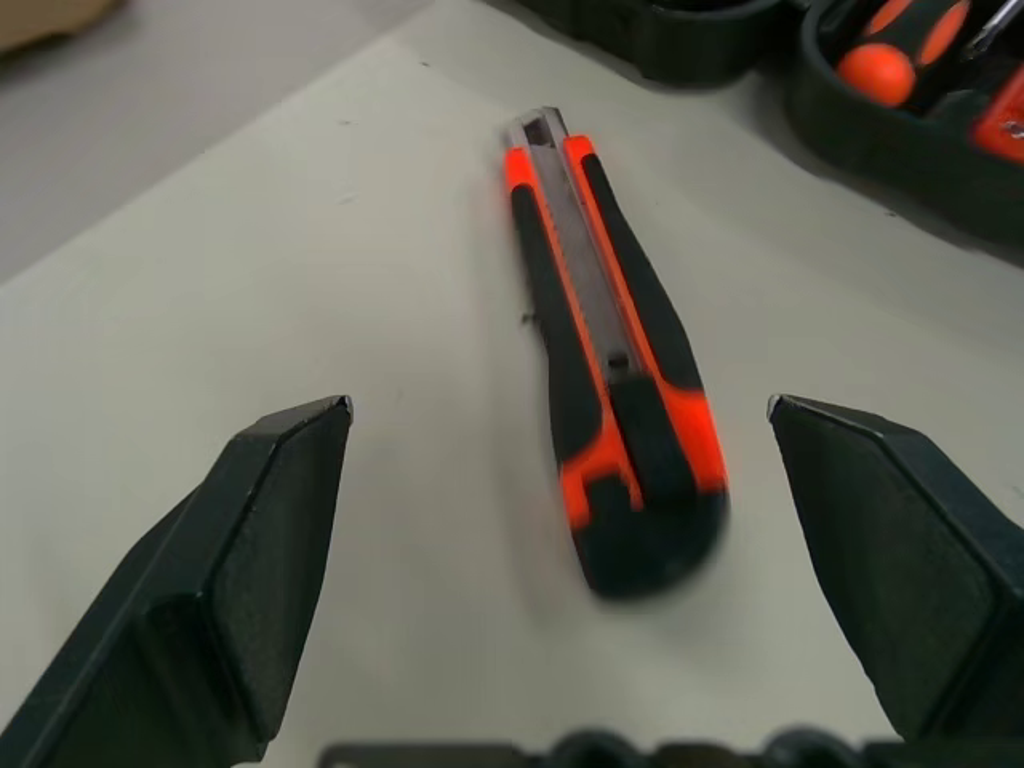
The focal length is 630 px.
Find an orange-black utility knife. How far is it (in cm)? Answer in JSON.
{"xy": [642, 468], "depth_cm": 12.6}
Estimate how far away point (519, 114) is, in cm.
18.9
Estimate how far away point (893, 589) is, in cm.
7.2
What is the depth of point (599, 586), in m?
0.122
